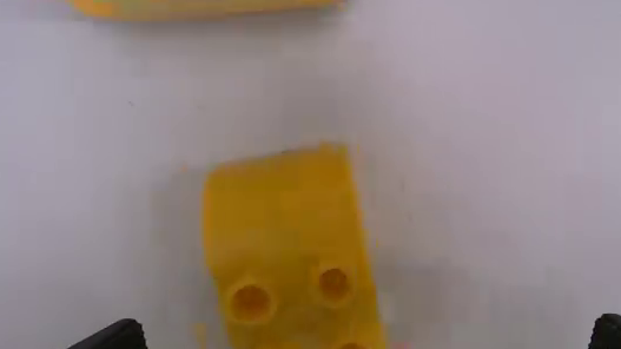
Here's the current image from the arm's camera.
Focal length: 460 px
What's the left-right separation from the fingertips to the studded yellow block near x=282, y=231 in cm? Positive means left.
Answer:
1.7
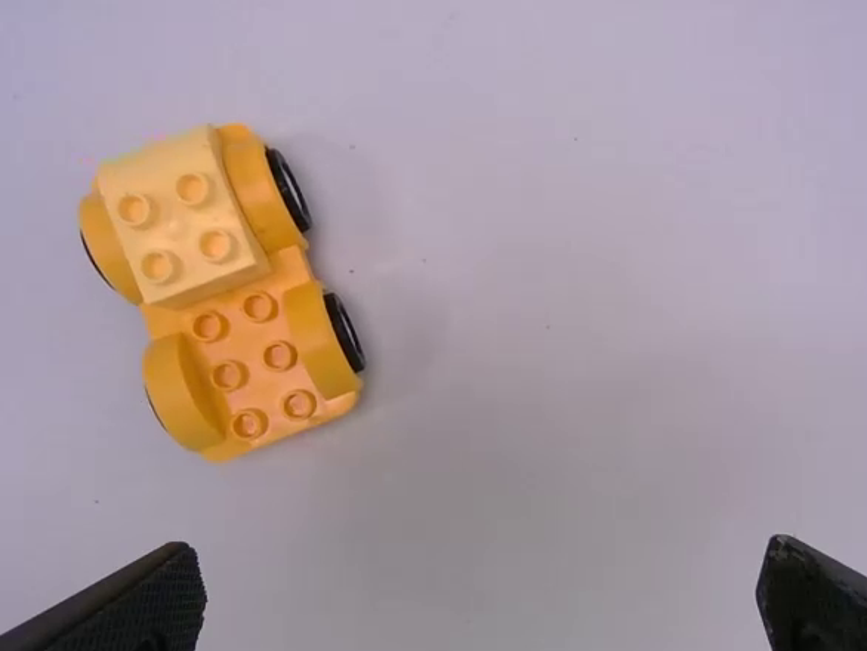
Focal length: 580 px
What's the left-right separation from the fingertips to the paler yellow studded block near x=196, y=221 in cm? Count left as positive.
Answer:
7.4
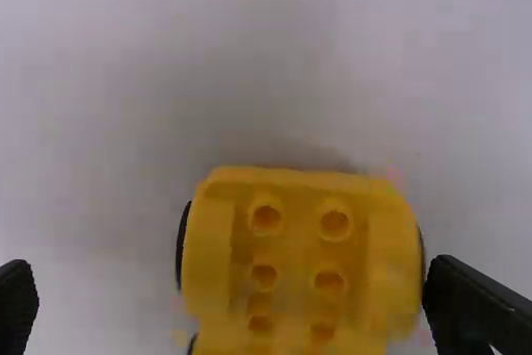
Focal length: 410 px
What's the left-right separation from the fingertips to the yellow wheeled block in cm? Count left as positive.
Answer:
-1.5
